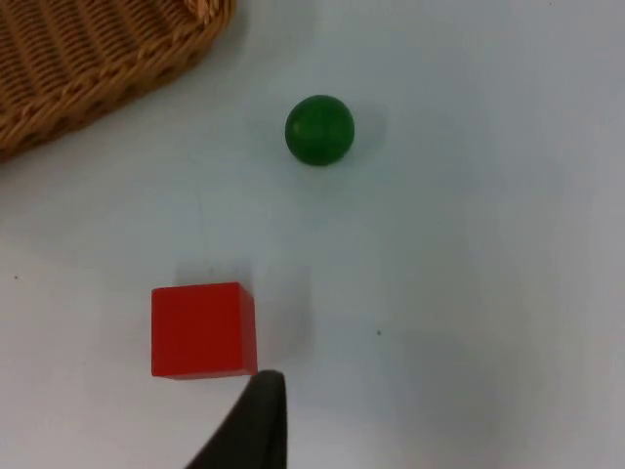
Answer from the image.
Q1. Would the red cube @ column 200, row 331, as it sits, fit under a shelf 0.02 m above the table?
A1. no

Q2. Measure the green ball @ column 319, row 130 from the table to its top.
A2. 0.039 m

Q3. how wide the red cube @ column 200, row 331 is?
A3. 0.058 m

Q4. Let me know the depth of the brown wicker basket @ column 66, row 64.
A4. 0.412 m

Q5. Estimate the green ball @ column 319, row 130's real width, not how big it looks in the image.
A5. 0.041 m

